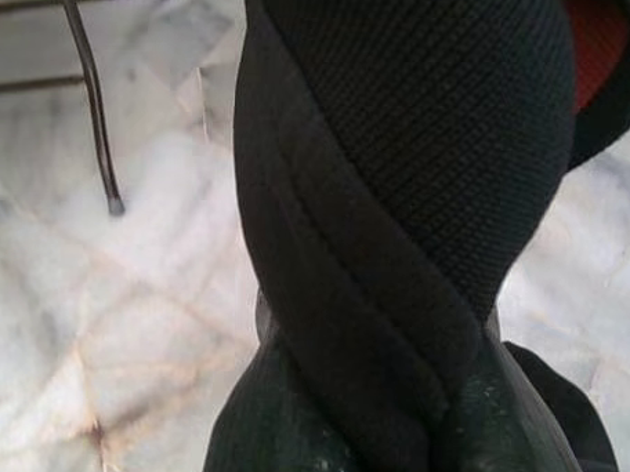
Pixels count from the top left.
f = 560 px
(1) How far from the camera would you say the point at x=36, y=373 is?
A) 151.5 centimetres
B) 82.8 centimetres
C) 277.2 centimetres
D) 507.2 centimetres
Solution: B
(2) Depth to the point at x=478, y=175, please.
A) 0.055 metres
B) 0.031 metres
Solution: A
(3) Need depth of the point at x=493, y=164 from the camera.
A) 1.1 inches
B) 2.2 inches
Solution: B
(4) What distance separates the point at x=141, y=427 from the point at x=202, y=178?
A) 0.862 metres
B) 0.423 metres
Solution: B
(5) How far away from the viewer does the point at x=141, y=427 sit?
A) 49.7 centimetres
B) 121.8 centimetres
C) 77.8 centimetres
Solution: C
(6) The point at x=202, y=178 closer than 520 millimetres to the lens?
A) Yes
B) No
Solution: B
